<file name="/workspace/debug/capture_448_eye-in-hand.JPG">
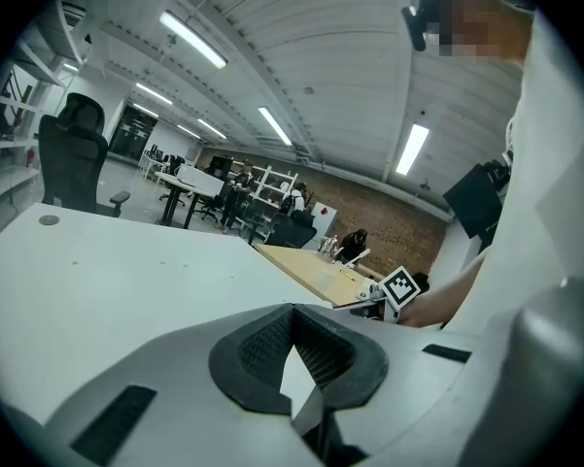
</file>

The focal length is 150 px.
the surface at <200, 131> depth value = 4.38 m.
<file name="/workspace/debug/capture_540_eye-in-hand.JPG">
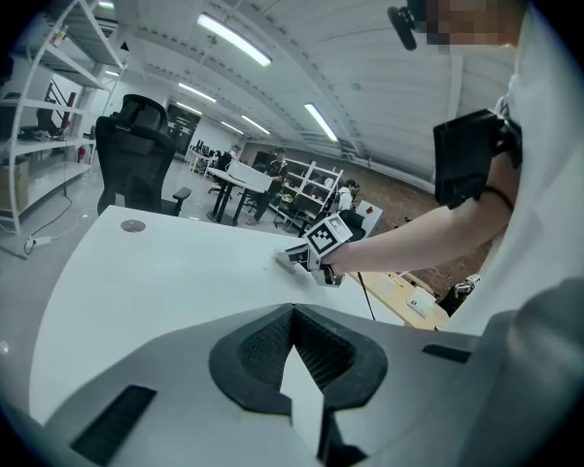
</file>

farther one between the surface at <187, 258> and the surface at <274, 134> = The surface at <274, 134>.
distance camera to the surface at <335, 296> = 0.41 m.
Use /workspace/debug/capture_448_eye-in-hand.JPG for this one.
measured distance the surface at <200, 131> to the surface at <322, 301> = 6.71 m.
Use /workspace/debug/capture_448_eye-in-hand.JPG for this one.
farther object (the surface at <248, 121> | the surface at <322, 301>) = The surface at <248, 121>.
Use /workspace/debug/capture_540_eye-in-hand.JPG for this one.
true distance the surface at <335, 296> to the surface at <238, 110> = 6.01 m.
